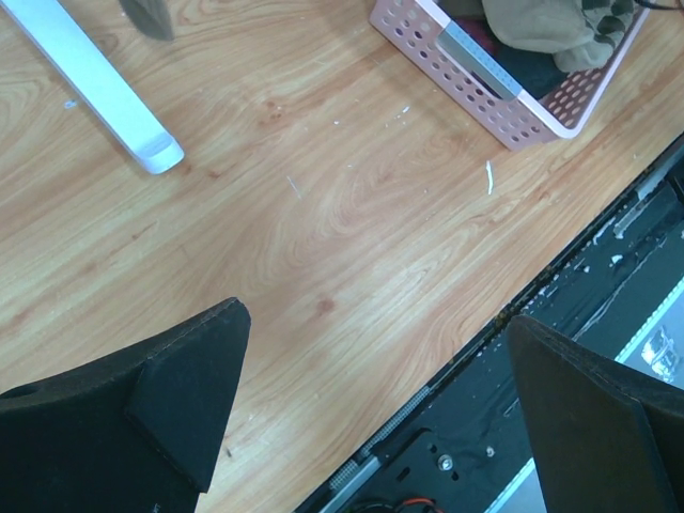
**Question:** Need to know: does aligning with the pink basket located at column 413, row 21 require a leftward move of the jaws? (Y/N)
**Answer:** N

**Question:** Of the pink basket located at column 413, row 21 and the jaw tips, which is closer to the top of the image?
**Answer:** the pink basket located at column 413, row 21

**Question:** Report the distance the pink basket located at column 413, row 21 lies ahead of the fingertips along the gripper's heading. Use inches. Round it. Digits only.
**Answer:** 12

